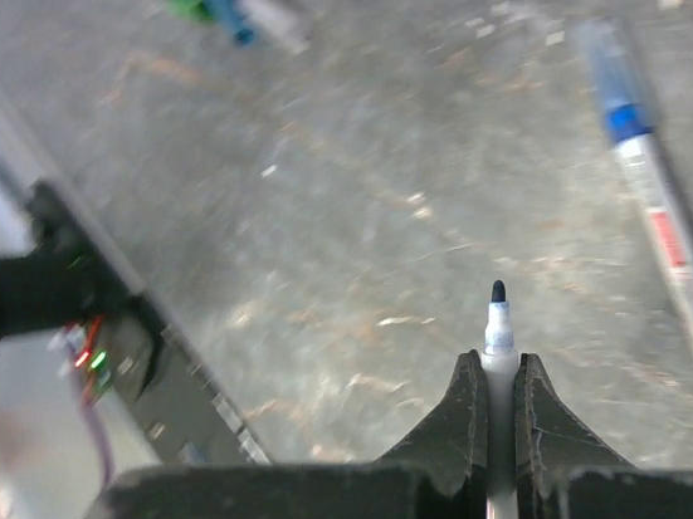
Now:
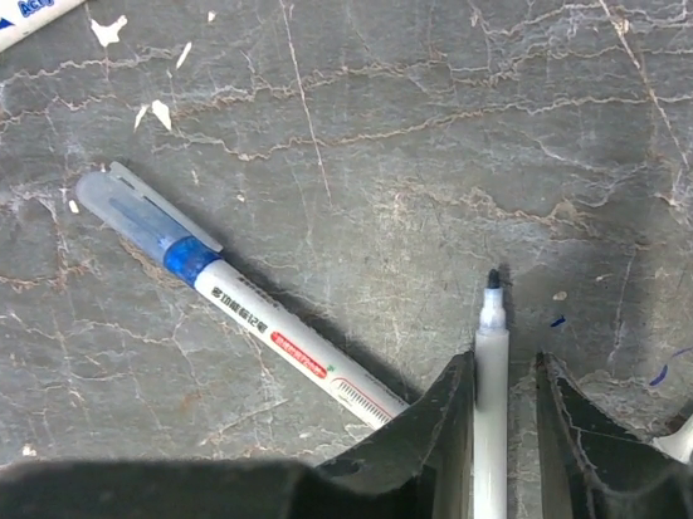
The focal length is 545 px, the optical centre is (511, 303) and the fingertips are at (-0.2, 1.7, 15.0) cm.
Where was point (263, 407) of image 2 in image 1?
[601, 260]
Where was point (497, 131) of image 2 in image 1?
out of view
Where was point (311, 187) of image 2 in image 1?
out of view
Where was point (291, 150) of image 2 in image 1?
out of view
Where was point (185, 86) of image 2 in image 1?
out of view
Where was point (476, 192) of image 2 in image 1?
out of view
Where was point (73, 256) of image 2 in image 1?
[532, 75]
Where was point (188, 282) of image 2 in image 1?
[612, 138]
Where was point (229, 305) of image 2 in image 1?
[636, 173]
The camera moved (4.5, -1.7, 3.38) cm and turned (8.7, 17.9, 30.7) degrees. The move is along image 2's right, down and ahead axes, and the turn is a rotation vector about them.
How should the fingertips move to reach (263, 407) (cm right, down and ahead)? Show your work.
Same point in image 1: (601, 260)
Lens distortion: small
Without the rotation = (601, 260) rotated by (-8.7, -17.9, -30.7) degrees = (424, 345)
Disparity in x = 424 - 263 = 161 px
Pixels from centre = 424 - 511 = -87 px
Depth = (focal length * move right - pixels from centre * move ahead) / disparity = (545 * 4.5 - (-87) * 3.38) / 161 = (2452.5 - (-294.06)) / 161 = 2746.56 / 161 = 17.1 cm
Right of the camera = (x - centre x) * depth / focal length = (263 - 511) * 17.1 / 545 = -7.8 cm
Down from the camera = (y - centre y) * depth / focal length = (407 - 303) * 17.1 / 545 = 3.3 cm
Offset = (right, down, depth) - fingertips = (-7.8, 3.3, 17.1) - (-0.2, 1.7, 15.0) = (-7.6, 1.6, 2.1) cm
Would closing now pinch that exact spot? no
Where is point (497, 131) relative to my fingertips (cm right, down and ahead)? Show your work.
Same point in image 1: out of view, so can't triangulate
Depth by eye ≈ 14.0 cm
Right of the camera = (x - centre x) * depth / focal length = (497 - 511) * 14.0 / 545 = -0.4 cm
Down from the camera = (y - centre y) * depth / focal length = (131 - 303) * 14.0 / 545 = -4.4 cm
Offset = (right, down, depth) - fingertips = (-0.4, -4.4, 14.0) - (-0.2, 1.7, 15.0) = (-0.2, -6.1, -1.0) cm
Would closing now pinch that exact spot? no
